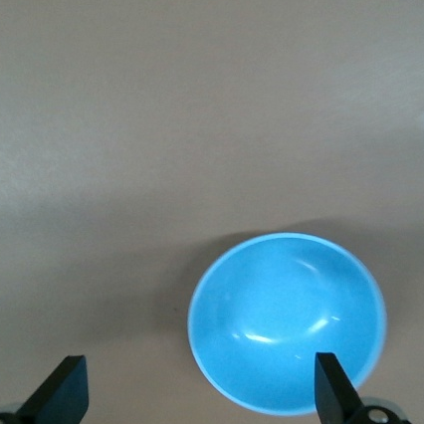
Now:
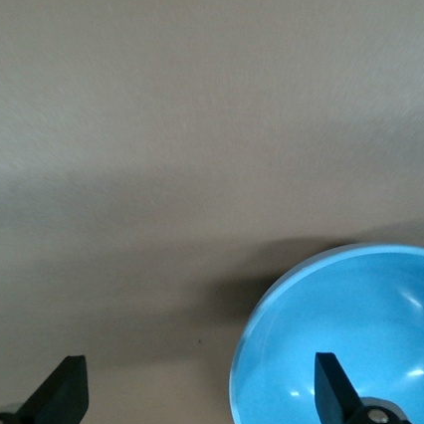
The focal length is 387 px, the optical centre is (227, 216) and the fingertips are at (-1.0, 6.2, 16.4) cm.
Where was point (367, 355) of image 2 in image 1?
[287, 310]
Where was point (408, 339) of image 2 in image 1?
[314, 297]
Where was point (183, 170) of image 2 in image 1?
[158, 189]
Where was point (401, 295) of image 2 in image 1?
[304, 266]
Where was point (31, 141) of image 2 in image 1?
[54, 172]
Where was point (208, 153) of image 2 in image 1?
[174, 177]
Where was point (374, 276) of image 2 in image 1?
[284, 253]
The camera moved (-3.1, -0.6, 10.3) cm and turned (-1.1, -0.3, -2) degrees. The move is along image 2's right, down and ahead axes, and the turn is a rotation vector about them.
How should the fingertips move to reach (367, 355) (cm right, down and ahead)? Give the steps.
Match in image 1: (287, 310)
Lens distortion: small
Corrected for the turn = (287, 310) rotated by (1.1, 0.3, 2) degrees = (286, 304)
Disparity in x = 286 − 367 = -81 px
Pixels from centre = 286 − 227 = 59 px
Depth = (focal length × move right − pixels from centre × move ahead) / disparity = (387 × (-3.1) − 59 × 10.3) / (-81) = (-1199.7 − 607.7) / (-81) = -1807.4 / (-81) = 22.3 cm
Right of the camera ≈ 8.2 cm
Down from the camera ≈ 8.1 cm
From the fingertips = (right, down, depth) − fingertips = (8.2, 8.1, 22.3) − (-1.0, 6.2, 16.4) = (9.2, 1.9, 5.9) cm
Would closing now pinch that exact spot? no
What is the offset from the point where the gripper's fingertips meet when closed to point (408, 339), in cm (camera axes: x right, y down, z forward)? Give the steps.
Match in image 1: (314, 297)
Lens distortion: small
Corrected for the turn = (314, 297) rotated by (1.1, 0.3, 2) degrees = (313, 292)
Disparity in x = 313 − 408 = -95 px
Pixels from centre = 313 − 227 = 86 px
Depth = (focal length × move right − pixels from centre × move ahead) / disparity = (387 × (-3.1) − 86 × 10.3) / (-95) = (-1199.7 − 885.8) / (-95) = -2085.5 / (-95) = 22.0 cm
Right of the camera ≈ 10.4 cm
Down from the camera ≈ 7.1 cm
From the fingertips = (right, down, depth) − fingertips = (10.4, 7.1, 22.0) − (-1.0, 6.2, 16.4) = (11.4, 0.9, 5.6) cm
Would closing now pinch that exact spot? no
